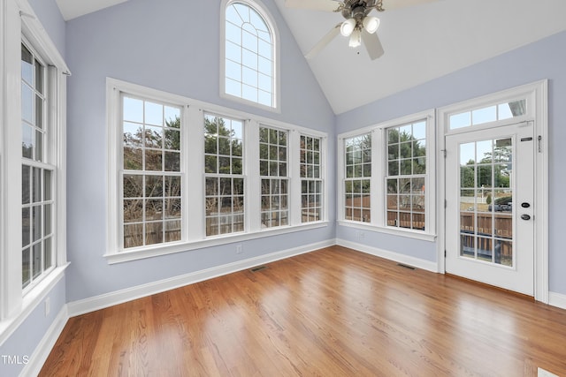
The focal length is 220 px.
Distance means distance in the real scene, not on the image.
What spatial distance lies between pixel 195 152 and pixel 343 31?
7.23 feet

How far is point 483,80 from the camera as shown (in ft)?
9.48

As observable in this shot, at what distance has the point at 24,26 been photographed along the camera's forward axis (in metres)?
1.51

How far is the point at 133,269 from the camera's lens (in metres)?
2.54

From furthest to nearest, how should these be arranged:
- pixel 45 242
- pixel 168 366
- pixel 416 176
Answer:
pixel 416 176, pixel 45 242, pixel 168 366

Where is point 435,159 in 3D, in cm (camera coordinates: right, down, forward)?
(235, -45, 338)

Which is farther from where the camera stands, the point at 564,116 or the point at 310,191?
the point at 310,191

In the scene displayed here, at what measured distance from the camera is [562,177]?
2.37 metres

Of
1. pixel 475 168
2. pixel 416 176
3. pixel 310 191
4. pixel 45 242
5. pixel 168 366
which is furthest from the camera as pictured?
pixel 310 191

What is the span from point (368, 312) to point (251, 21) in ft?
15.2

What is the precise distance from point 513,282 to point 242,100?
172 inches

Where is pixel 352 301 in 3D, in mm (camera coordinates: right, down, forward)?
(789, 1287, 2492)

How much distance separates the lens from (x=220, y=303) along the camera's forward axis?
2.47m

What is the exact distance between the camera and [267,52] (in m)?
3.94

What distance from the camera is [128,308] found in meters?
2.36

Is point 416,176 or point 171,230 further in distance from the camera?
point 416,176

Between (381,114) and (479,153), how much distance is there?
64.6 inches

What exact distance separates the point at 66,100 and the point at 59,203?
3.40 feet

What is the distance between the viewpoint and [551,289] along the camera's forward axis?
242cm

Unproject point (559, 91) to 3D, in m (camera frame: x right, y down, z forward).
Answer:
(2.99, -1.05, 2.37)

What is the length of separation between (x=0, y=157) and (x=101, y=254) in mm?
1495

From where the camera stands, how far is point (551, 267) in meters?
2.43

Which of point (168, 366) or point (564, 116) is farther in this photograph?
point (564, 116)
